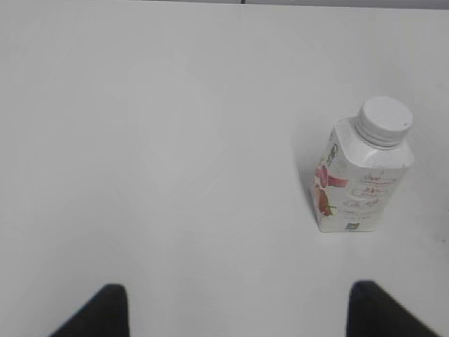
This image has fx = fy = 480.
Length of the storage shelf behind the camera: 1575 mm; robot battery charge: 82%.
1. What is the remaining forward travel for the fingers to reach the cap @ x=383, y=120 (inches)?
Something like 8.9 inches.
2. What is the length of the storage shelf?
1575 mm
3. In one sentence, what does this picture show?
A small bottle with a white cap stands on a plain white surface, with two dark gripper tips showing at the bottom edge.
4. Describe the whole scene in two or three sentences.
A mostly bare, pale tabletop fills the view, with a single small white-capped bottle standing toward the right. Two blurry dark gripper tips poke in from the bottom edge, one on the left and one on the right.
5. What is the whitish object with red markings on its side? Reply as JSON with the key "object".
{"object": "bottle"}
